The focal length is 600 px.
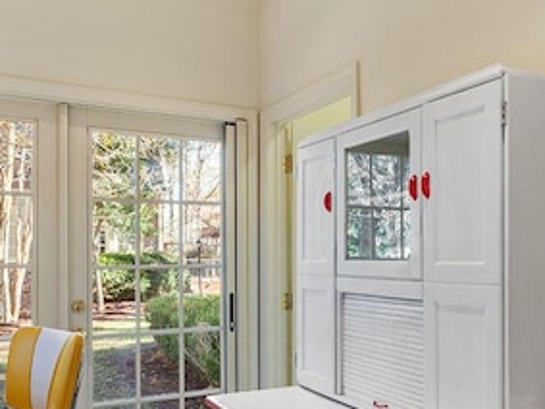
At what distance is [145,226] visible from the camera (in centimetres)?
312

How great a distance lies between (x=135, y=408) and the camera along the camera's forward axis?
3007mm

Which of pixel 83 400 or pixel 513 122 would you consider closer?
pixel 513 122

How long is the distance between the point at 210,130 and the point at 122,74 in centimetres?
54

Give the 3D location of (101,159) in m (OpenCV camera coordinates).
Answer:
(-0.85, -0.22, 3.06)

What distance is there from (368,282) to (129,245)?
1587mm

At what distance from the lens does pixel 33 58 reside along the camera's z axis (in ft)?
9.43

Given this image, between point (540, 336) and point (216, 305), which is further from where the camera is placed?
point (216, 305)

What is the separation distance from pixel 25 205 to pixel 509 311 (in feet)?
7.56

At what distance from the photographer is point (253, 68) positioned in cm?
337

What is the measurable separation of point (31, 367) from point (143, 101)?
1497 millimetres

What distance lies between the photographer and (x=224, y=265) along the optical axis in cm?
327

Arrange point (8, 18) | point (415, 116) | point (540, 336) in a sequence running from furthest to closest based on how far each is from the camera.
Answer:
point (8, 18), point (415, 116), point (540, 336)

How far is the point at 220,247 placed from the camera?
329 centimetres

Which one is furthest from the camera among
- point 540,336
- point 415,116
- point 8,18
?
point 8,18

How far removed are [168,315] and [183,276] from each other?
8.6 inches

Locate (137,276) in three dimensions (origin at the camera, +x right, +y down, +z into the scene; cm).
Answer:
(-69, 38, 308)

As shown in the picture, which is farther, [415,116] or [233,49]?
[233,49]

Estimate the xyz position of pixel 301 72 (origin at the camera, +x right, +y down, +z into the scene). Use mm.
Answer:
(143, -626, 2951)

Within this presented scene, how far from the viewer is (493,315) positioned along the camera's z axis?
140 centimetres

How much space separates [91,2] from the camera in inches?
119

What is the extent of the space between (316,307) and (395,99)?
0.84 m

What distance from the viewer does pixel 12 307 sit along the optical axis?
282 centimetres
